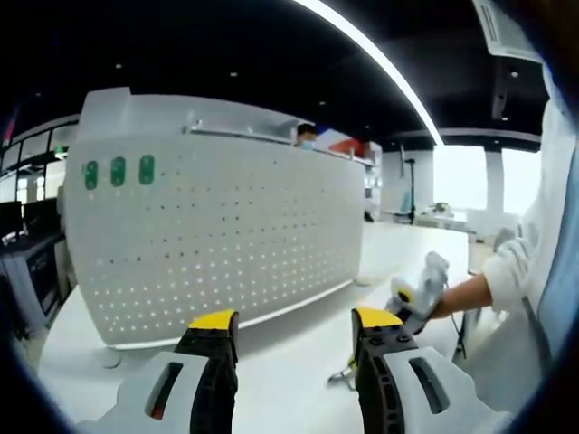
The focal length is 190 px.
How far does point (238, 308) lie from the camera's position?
34.5cm

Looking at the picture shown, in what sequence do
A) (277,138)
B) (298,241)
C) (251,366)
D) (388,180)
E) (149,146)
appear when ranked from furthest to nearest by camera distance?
(388,180), (277,138), (298,241), (251,366), (149,146)

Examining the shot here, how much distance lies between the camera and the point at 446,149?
12.179 feet

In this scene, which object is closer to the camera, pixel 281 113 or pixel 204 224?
pixel 204 224

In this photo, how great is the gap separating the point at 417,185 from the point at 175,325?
18.597 feet

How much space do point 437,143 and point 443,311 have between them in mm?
5682

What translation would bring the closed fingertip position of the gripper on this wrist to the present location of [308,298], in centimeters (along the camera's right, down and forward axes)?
(4.5, 14.9, 34.0)

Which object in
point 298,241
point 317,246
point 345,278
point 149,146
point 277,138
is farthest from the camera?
point 277,138

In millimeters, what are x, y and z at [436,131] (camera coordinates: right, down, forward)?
(3372, -2091, 3191)

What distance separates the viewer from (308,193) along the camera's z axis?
420mm

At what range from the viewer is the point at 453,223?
89.97 inches

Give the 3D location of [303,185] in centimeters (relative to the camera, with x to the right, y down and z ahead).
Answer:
(2.4, -7.5, 40.8)

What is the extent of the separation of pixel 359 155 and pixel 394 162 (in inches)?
43.04

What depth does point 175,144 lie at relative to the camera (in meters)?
0.243

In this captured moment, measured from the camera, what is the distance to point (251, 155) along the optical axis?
12.86 inches

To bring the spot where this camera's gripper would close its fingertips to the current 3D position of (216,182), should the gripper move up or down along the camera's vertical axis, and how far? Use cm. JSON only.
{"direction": "up", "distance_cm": 11.4}

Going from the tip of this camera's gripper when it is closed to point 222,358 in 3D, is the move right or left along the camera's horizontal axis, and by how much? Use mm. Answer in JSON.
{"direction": "left", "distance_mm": 26}

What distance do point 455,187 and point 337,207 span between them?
517.6cm

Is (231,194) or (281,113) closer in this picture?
(231,194)

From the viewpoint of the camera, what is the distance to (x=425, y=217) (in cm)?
259.1

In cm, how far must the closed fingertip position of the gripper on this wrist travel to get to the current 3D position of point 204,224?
22.4

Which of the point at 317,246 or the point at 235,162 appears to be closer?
the point at 235,162

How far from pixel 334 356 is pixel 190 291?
276 mm

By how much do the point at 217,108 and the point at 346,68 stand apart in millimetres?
1980

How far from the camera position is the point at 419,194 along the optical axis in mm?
4380

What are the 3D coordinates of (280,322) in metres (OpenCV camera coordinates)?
(-0.025, 0.221, 0.379)

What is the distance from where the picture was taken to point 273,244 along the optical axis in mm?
380
